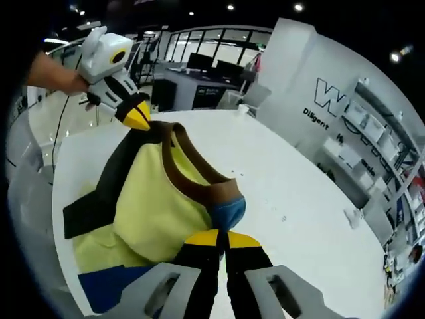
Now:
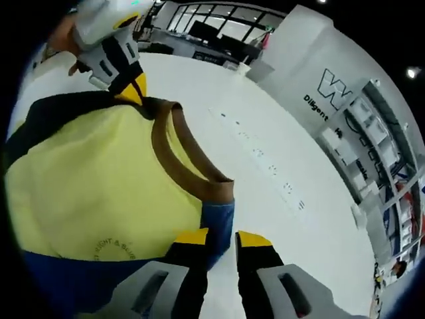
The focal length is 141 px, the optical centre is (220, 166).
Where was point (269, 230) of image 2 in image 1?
[261, 233]
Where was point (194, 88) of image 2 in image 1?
[211, 152]
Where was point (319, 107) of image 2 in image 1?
[319, 118]
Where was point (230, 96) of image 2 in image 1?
[236, 150]
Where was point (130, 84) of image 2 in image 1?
moved
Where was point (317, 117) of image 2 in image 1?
[319, 128]
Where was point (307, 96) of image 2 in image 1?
[305, 109]
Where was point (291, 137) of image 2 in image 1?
[283, 169]
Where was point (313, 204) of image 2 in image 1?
[295, 217]
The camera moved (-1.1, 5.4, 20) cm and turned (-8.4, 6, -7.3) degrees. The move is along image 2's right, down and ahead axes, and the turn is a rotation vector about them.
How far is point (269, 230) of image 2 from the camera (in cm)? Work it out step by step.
Same point in image 1: (261, 233)
Lens distortion: too large to triangulate
Estimated depth ≈ 15.2 cm
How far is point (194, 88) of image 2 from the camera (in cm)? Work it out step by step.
Same point in image 1: (211, 152)
Lens distortion: too large to triangulate
Estimated depth ≈ 29.3 cm
